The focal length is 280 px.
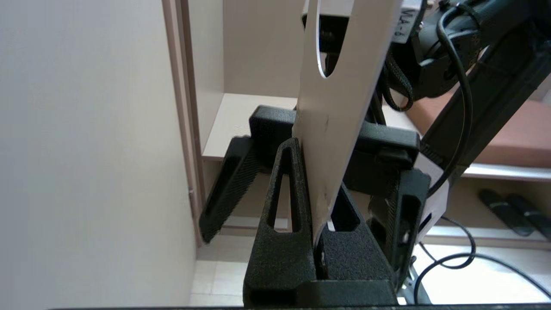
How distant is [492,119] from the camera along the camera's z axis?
34.1cm

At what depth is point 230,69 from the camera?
1342 mm

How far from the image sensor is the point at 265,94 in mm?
1401

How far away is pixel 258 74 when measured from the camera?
134.4cm

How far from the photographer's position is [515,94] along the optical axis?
0.32 metres

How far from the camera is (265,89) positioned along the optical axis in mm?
1384

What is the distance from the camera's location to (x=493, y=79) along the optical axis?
331mm

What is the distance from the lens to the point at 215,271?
1065mm

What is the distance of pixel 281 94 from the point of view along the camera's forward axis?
139.4 centimetres
